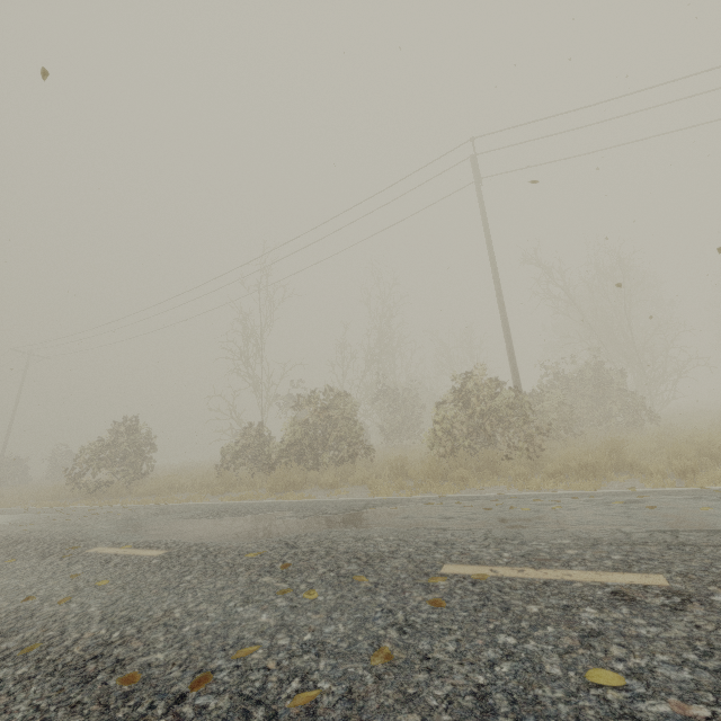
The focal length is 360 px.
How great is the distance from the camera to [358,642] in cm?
211

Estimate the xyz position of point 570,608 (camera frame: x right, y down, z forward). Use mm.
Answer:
(1276, 1509, 2189)

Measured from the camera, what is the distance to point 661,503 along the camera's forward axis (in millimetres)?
4328

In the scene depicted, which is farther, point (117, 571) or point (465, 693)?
point (117, 571)

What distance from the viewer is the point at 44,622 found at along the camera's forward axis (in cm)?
290

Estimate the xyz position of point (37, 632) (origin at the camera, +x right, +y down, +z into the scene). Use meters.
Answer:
(-2.46, 2.07, 2.74)

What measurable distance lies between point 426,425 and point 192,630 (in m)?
31.9

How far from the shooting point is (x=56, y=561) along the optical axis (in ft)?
15.2

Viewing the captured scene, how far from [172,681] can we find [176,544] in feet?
10.5

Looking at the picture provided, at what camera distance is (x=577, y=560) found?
2854mm

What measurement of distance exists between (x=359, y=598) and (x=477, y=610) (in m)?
0.84

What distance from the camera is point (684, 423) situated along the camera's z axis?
1388cm

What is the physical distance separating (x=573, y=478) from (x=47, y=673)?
814 centimetres

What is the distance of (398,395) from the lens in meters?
21.6

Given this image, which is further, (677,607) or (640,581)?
(640,581)

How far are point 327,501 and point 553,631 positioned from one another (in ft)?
18.3

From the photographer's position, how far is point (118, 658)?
2262 mm

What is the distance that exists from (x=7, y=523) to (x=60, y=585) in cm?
751

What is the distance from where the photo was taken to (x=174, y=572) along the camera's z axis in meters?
3.68

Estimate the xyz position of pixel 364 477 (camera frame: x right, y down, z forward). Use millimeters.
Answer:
(111, 3292, 10180)

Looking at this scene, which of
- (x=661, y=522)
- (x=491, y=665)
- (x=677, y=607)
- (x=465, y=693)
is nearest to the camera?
(x=465, y=693)

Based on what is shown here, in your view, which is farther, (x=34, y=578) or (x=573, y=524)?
(x=34, y=578)

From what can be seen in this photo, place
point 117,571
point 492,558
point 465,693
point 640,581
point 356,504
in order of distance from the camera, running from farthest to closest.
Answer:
point 356,504 > point 117,571 > point 492,558 > point 640,581 > point 465,693
